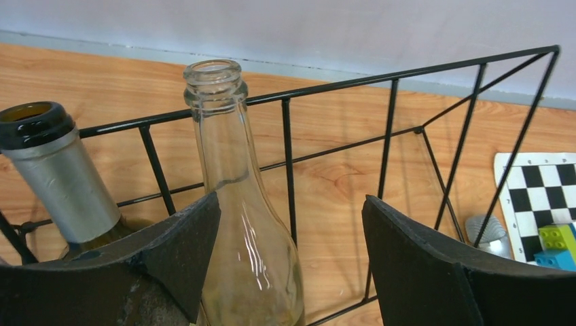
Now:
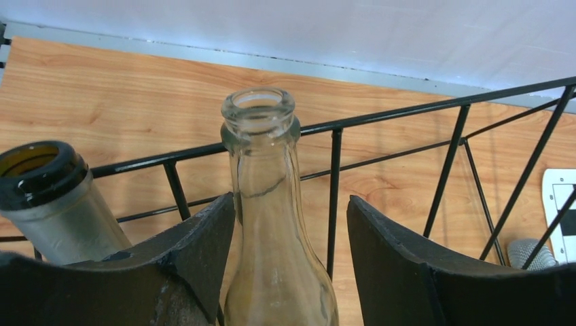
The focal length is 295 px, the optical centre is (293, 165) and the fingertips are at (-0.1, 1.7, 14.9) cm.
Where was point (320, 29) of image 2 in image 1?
[285, 31]
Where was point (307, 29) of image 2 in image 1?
[273, 31]
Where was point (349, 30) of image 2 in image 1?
[311, 31]
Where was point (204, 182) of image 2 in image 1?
[183, 173]
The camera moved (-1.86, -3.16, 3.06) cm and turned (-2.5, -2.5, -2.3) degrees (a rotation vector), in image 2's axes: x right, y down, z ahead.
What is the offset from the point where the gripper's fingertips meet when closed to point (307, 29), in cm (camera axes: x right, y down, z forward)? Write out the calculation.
Same point in image 1: (273, 31)
Lens distortion: small
Corrected for the turn = (273, 31) rotated by (2.5, 2.5, 2.3) degrees = (291, 15)
Disparity in x = 291 - 307 = -16 px
Pixels from centre = 291 - 293 = -2 px
Depth = (focal length * move right - pixels from centre * move ahead) / disparity = (295 * (-1.86) - (-2) * 3.06) / (-16) = (-548.7 - (-6.12)) / (-16) = -542.58 / (-16) = 33.9 cm
Right of the camera: about 1.6 cm
Down from the camera: about -15.8 cm
Offset = (right, down, depth) - fingertips = (1.6, -15.8, 33.9) - (-0.1, 1.7, 14.9) = (1.7, -17.5, 19.0) cm
If I closed now, would that point be between the fingertips? no
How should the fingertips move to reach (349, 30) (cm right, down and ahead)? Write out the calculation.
Same point in image 1: (311, 31)
Lens distortion: small
Corrected for the turn = (311, 31) rotated by (2.5, 2.5, 2.3) degrees = (330, 16)
Disparity in x = 330 - 349 = -19 px
Pixels from centre = 330 - 293 = 37 px
Depth = (focal length * move right - pixels from centre * move ahead) / disparity = (295 * (-1.86) - 37 * 3.06) / (-19) = (-548.7 - 113.22) / (-19) = -661.92 / (-19) = 34.8 cm
Right of the camera: about 6.7 cm
Down from the camera: about -16.1 cm
Offset = (right, down, depth) - fingertips = (6.7, -16.1, 34.8) - (-0.1, 1.7, 14.9) = (6.8, -17.8, 19.9) cm
If I closed now, would that point be between the fingertips? no
